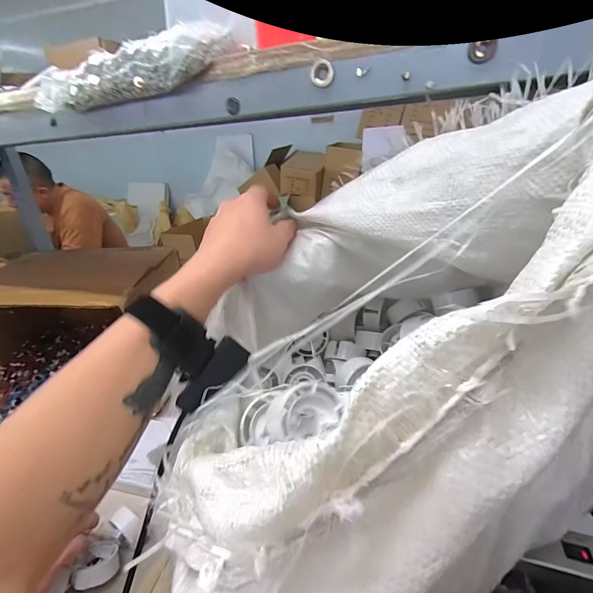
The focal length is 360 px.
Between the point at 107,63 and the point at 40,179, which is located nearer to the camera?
the point at 107,63

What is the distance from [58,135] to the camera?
38.4 cm

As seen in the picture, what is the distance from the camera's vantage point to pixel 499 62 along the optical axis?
0.828 ft

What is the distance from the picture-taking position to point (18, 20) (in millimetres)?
1064

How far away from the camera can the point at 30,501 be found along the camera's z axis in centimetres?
19.4

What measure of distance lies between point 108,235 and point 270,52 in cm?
164.0

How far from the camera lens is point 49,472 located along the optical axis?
202 millimetres

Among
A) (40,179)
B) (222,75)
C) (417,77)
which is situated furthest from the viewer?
(40,179)

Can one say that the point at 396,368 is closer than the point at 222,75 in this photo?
Yes

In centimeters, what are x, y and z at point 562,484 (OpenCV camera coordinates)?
(14.9, 10.5, 19.9)

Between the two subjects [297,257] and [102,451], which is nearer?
[102,451]

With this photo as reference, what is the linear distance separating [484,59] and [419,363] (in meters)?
0.248

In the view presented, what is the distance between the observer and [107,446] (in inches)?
9.10

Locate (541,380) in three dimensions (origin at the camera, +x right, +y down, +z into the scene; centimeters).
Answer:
(9.0, 3.1, 13.1)

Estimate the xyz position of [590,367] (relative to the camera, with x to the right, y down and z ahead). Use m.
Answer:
(0.104, 0.025, 0.126)

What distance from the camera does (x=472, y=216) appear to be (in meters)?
0.252

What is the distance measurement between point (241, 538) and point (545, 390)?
0.127 metres

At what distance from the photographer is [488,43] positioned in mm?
251

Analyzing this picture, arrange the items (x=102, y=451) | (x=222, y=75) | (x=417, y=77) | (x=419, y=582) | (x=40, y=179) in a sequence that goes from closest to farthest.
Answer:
(x=419, y=582) → (x=102, y=451) → (x=417, y=77) → (x=222, y=75) → (x=40, y=179)

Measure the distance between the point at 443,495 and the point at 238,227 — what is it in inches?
9.53

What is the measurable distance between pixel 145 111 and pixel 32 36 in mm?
1223

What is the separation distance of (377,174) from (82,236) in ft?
5.221

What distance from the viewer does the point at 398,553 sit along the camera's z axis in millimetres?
132
